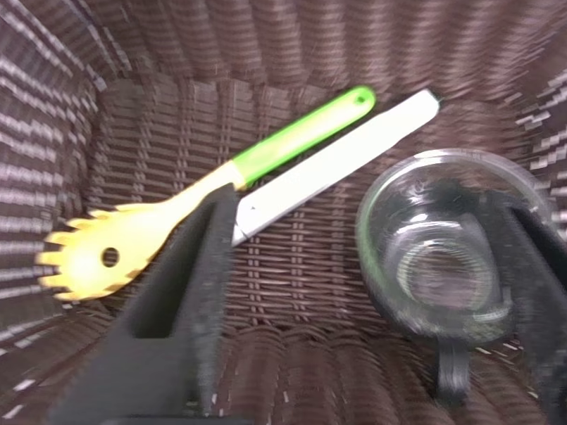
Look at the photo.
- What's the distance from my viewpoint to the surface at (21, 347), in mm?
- 197 millimetres
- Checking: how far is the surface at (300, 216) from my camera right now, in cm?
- 23.8 centimetres
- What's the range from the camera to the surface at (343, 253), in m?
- 0.233 metres
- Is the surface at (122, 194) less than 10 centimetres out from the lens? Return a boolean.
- False
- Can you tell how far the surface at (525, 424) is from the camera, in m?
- 0.161 metres
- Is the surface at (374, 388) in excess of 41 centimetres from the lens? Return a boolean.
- False
